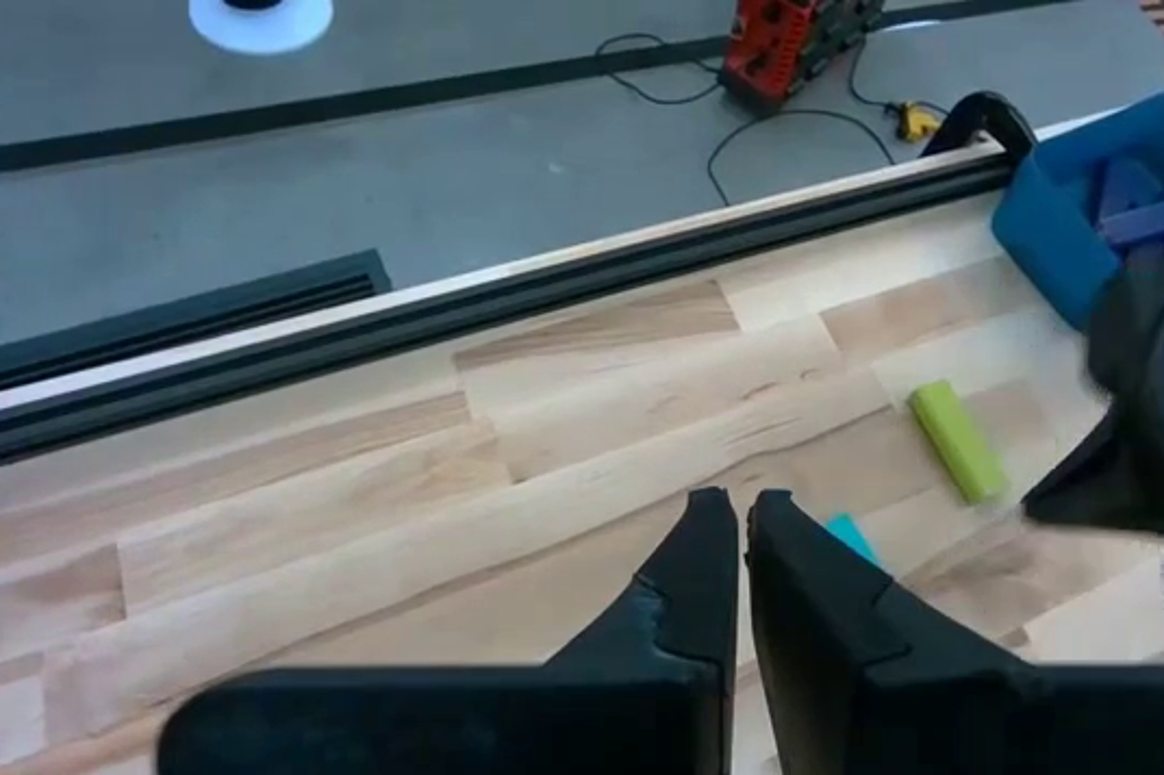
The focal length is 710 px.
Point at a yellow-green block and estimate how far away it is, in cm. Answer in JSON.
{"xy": [950, 426], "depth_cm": 42.1}
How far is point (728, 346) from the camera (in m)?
0.438
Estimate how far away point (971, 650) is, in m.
0.060
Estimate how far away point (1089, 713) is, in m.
0.036
